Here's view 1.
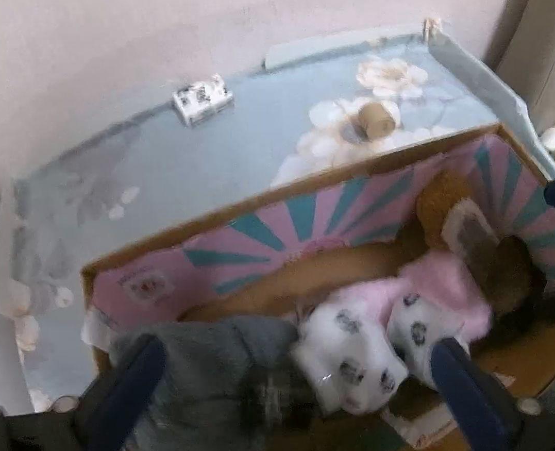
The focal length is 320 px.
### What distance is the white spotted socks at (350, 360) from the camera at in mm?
148 millimetres.

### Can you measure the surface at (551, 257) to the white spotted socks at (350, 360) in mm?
204 millimetres.

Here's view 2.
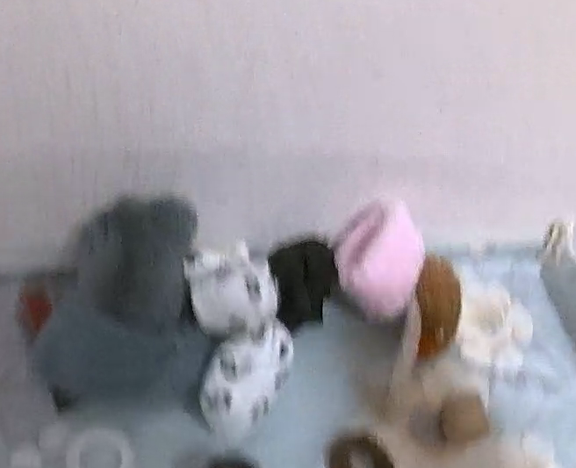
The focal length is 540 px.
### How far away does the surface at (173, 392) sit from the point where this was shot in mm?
308 millimetres.

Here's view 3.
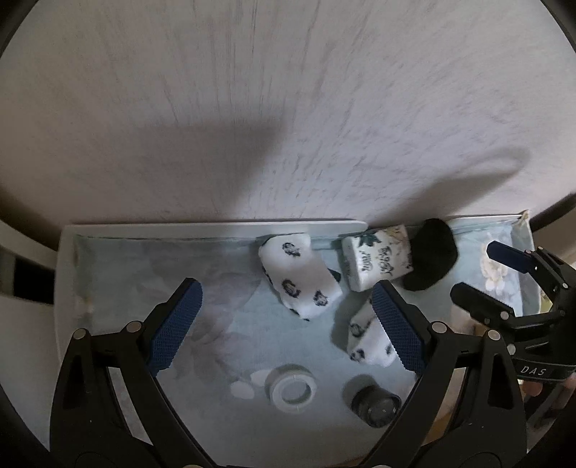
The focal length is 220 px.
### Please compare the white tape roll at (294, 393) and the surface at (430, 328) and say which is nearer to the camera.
The surface at (430, 328).

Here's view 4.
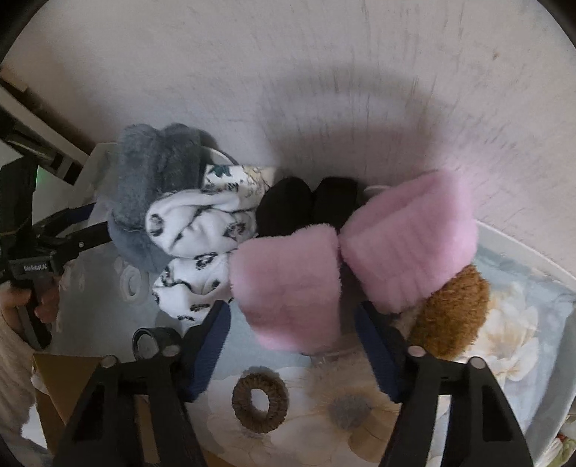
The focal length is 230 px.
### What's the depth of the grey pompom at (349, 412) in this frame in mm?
110 millimetres.

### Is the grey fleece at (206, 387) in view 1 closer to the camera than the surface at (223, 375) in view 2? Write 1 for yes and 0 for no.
1

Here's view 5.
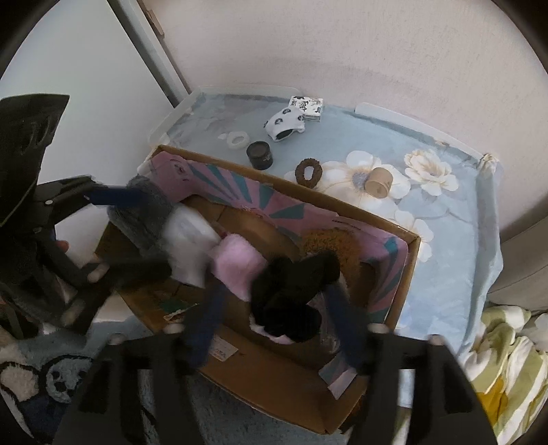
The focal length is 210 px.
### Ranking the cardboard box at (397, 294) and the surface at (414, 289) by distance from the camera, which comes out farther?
The surface at (414, 289).

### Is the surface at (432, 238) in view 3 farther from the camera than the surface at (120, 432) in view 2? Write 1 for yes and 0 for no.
0

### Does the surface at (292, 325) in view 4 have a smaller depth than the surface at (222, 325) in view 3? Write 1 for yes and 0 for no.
1

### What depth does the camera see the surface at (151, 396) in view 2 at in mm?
304 millimetres.

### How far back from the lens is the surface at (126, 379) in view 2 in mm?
289 millimetres.

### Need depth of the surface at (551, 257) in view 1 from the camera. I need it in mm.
192 millimetres.

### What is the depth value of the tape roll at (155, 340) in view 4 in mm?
132 millimetres.

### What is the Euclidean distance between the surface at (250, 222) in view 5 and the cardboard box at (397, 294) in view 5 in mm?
193 millimetres.

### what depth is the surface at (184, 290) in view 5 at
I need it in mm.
258 millimetres.

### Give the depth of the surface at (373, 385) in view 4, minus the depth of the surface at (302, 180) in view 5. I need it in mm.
-171 millimetres.

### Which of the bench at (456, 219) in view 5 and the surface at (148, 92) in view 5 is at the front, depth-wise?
The bench at (456, 219) in view 5.

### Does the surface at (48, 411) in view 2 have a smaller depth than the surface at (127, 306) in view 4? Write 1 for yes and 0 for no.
0

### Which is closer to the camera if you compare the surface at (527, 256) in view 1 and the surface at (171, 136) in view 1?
The surface at (527, 256) in view 1.

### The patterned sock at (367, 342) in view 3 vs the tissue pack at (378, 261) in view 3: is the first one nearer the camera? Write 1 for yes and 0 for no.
1

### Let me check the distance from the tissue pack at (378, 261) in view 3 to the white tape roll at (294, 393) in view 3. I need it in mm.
124 millimetres.

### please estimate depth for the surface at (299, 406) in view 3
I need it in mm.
128 millimetres.

